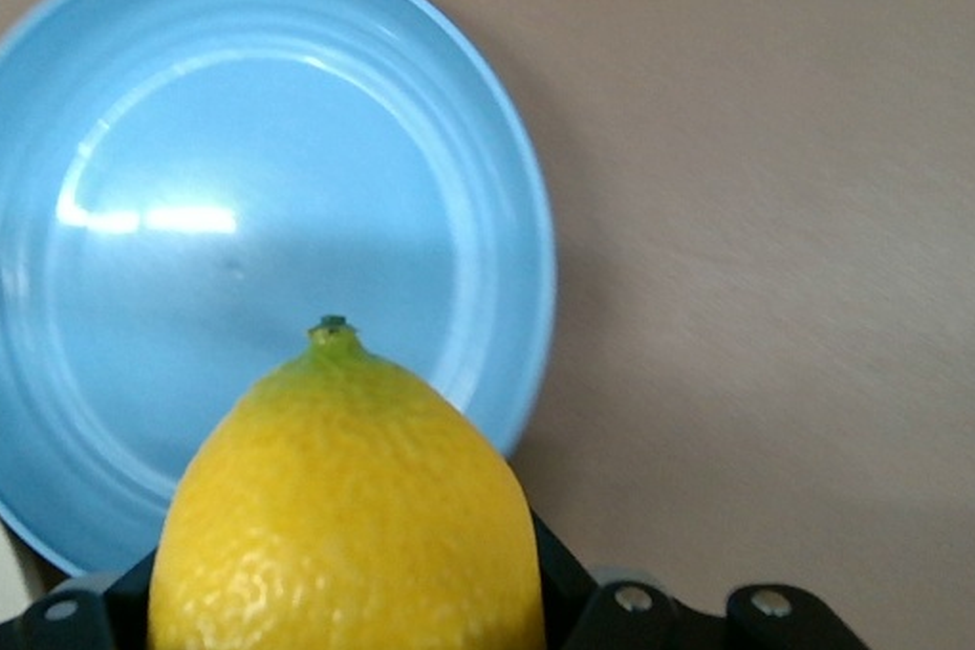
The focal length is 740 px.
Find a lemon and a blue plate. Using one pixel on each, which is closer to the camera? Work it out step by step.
Lemon: at (348, 557), depth ~ 9.2 cm
Blue plate: at (234, 140), depth ~ 23.4 cm
Compare the depths: 9.2 < 23.4
Answer: lemon
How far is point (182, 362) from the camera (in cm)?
23.5
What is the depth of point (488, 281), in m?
0.21
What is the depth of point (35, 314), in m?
0.24
